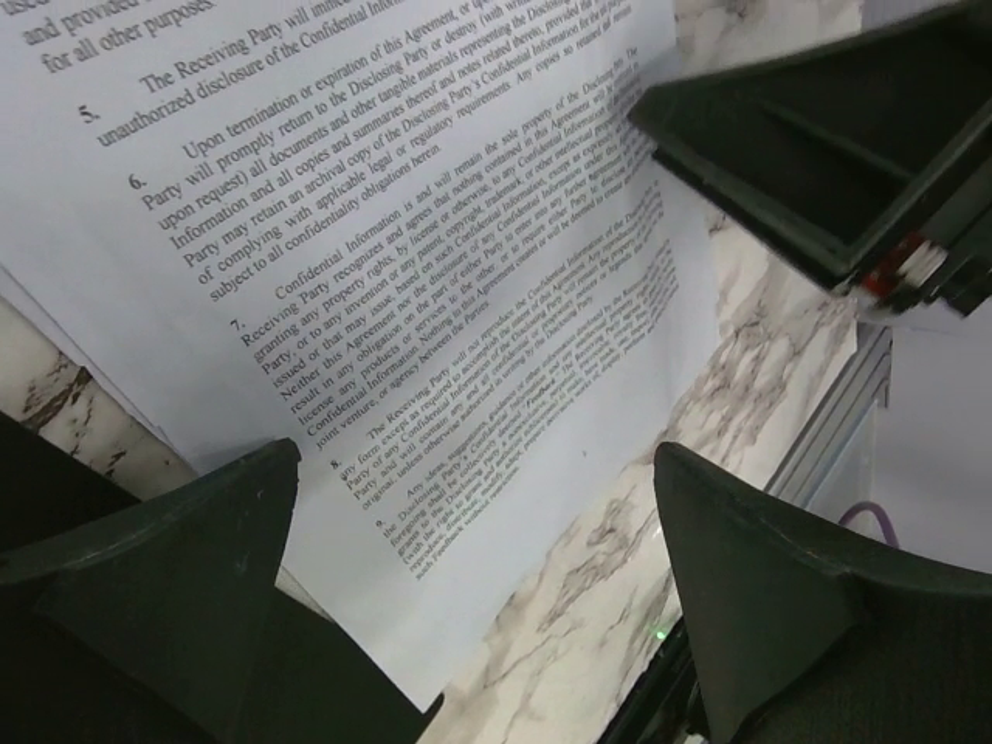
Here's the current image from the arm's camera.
Prompt: Would the gripper still be short of the printed page located at 380,233 after advancing 20 mm in the direction it points? (Y/N)
Response: Y

Prompt: The printed page located at 380,233, left of the hand or right of it?
Response: left

